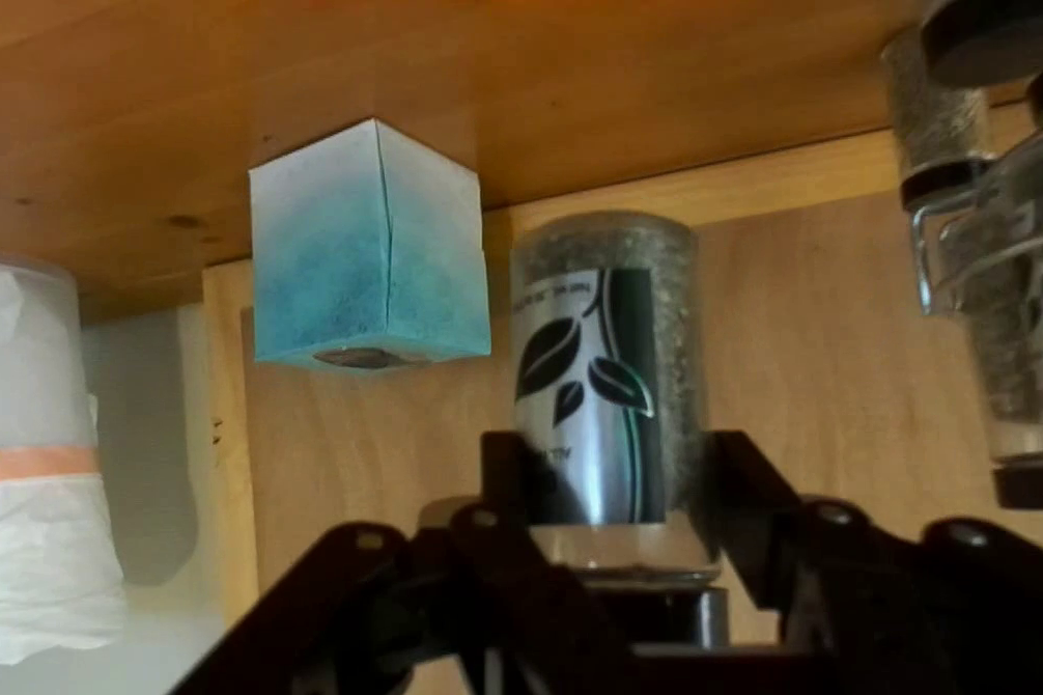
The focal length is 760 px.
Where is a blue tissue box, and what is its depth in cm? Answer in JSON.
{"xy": [370, 258], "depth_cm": 43.3}
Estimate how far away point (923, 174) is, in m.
0.367
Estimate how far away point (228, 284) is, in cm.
68.1
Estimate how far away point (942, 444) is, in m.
0.469
